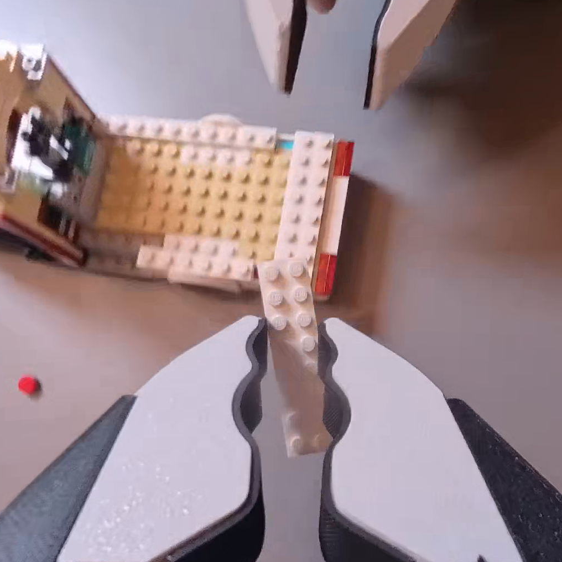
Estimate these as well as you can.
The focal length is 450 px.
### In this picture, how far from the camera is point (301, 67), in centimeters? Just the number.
23.2

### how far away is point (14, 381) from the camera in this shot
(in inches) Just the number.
8.0

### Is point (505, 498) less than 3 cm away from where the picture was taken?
No

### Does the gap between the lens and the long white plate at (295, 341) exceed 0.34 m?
No

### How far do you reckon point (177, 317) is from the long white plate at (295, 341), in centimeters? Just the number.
8.0

